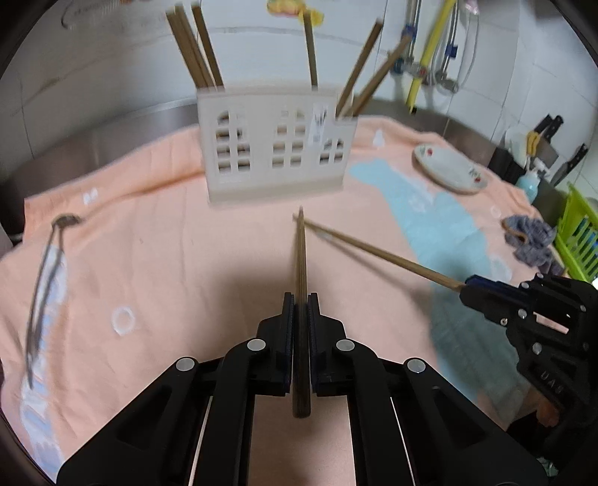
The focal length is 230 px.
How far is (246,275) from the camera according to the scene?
0.674 feet

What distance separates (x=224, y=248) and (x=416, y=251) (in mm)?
220

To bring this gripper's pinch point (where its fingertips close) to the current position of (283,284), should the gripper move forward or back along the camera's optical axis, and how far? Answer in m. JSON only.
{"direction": "forward", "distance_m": 0.074}

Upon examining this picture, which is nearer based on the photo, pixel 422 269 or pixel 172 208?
pixel 422 269

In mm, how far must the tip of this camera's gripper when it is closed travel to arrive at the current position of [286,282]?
76

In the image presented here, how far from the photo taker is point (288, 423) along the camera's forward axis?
0.122 meters

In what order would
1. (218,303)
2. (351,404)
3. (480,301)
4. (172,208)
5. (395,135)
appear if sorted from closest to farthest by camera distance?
(351,404) → (480,301) → (218,303) → (172,208) → (395,135)

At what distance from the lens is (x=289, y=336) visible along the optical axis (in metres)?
0.086

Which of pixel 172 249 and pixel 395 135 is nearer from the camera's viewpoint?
pixel 172 249

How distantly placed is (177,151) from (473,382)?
0.445 meters

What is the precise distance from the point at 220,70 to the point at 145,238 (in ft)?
0.859

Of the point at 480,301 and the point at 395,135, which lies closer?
the point at 480,301

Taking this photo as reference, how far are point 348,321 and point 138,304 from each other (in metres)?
0.188

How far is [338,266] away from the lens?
0.226 metres

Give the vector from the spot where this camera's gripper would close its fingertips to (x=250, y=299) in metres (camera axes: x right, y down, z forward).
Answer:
(-0.043, 0.014, 0.058)

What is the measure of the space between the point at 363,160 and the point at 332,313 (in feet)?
1.064

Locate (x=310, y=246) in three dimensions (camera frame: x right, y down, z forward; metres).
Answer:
(0.010, 0.005, 0.241)

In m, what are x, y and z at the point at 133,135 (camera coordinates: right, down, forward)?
(-0.242, -0.153, 0.240)

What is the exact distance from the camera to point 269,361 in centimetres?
7.5

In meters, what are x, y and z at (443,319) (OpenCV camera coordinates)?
(0.143, 0.078, 0.190)

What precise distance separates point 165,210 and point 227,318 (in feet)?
0.560

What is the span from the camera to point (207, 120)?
0.635 feet

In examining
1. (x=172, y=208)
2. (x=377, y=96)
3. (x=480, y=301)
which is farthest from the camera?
(x=377, y=96)

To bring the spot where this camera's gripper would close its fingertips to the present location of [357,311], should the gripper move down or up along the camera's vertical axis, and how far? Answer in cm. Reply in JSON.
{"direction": "down", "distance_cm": 2.7}

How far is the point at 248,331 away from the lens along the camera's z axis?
0.552ft

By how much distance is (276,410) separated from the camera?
128 mm

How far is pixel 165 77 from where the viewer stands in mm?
226
